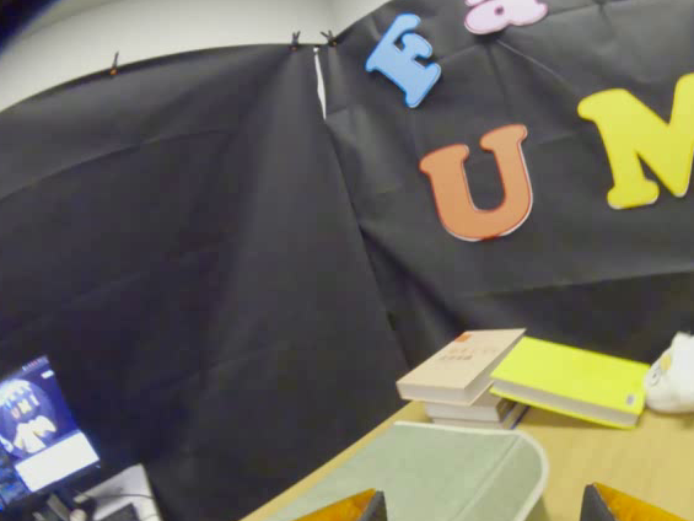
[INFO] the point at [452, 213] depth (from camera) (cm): 100.6
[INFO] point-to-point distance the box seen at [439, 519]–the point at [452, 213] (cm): 87.8
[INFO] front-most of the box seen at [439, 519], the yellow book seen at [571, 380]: box
